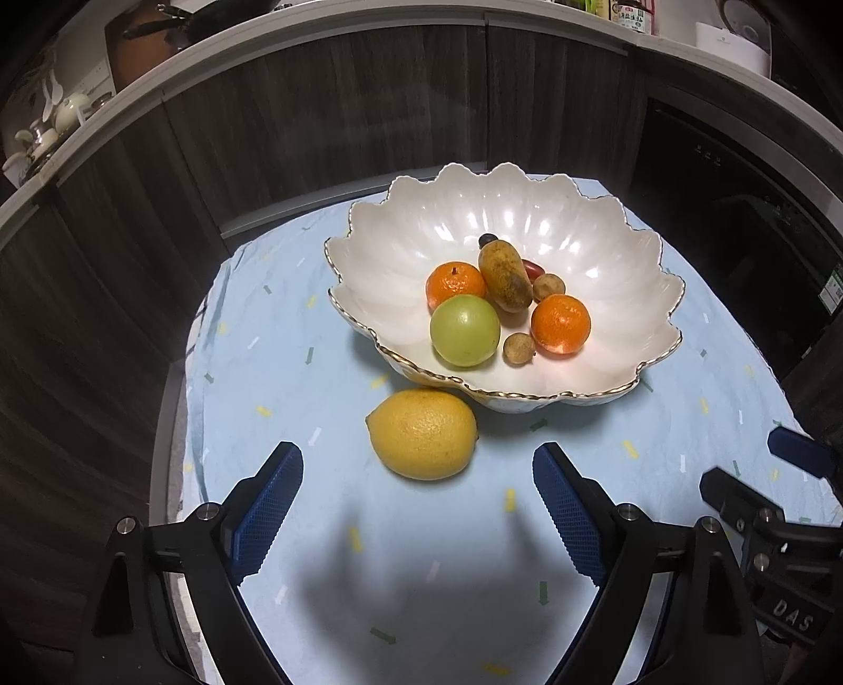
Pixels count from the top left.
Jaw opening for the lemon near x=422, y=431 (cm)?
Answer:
5.7 cm.
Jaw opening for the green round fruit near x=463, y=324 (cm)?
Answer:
4.5 cm.
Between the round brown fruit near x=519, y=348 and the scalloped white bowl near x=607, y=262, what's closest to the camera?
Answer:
The round brown fruit.
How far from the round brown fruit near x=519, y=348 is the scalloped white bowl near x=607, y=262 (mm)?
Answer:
148 mm.
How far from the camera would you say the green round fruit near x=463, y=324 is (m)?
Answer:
0.200 m.
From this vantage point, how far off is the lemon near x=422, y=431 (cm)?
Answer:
16.1 cm.
